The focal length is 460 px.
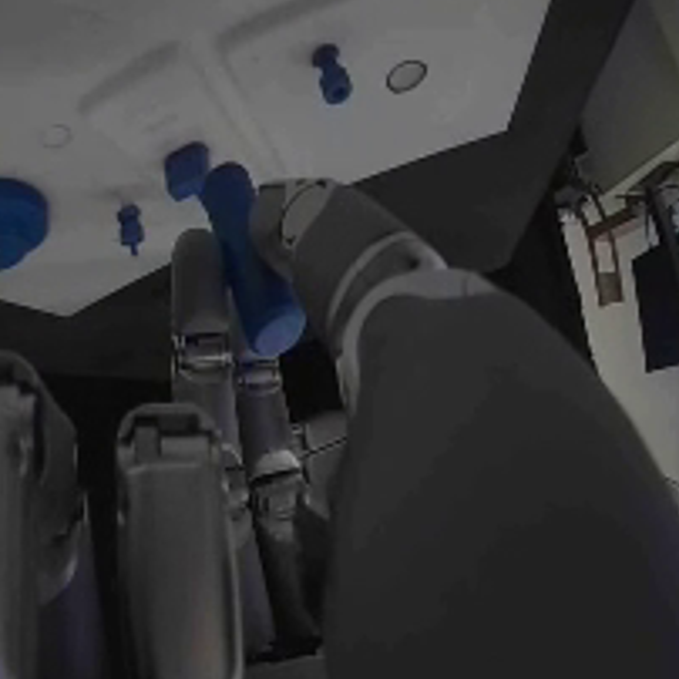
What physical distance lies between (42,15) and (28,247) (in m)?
0.120

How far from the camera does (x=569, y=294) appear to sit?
154.4 centimetres

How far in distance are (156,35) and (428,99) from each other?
155mm

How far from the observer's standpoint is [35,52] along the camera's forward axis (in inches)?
5.34

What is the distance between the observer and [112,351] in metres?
0.472

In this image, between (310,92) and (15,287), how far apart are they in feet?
0.767

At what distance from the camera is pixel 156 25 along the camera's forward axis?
0.152m

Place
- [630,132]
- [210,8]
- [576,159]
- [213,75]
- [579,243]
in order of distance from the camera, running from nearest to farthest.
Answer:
[210,8] → [213,75] → [630,132] → [576,159] → [579,243]

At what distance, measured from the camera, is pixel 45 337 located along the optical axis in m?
0.371

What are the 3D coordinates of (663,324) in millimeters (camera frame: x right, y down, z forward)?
(1062, -59, 1257)

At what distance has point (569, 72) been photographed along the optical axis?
0.869 feet

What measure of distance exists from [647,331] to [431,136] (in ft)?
4.630

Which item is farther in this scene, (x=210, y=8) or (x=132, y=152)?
(x=132, y=152)

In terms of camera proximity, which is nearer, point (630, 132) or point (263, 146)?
point (263, 146)

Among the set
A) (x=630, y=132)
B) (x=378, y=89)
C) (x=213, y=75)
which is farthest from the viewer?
(x=630, y=132)

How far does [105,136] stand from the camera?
18.9cm

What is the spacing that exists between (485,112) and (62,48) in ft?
0.818

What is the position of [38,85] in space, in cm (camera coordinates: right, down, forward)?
(-12.0, -8.4, 15.0)

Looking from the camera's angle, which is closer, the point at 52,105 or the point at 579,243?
the point at 52,105

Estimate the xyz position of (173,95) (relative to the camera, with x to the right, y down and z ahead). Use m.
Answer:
(-0.074, -0.088, 0.185)

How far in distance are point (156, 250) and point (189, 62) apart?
164 millimetres

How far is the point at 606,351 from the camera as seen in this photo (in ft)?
8.744

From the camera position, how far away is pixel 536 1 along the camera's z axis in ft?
0.645
